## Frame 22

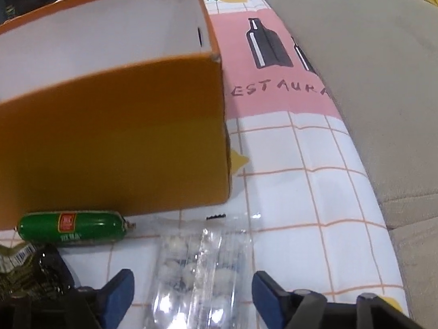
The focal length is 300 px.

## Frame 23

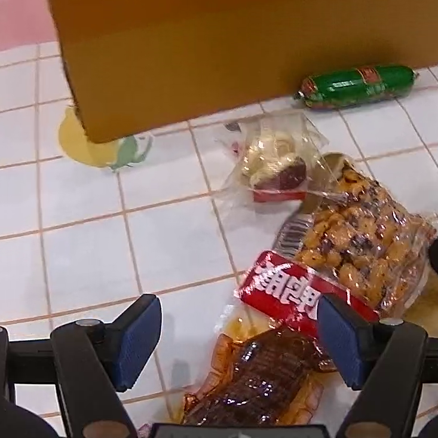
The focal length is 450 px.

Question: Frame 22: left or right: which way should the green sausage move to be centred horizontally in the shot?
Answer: Right.

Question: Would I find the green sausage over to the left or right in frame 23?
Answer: Right.

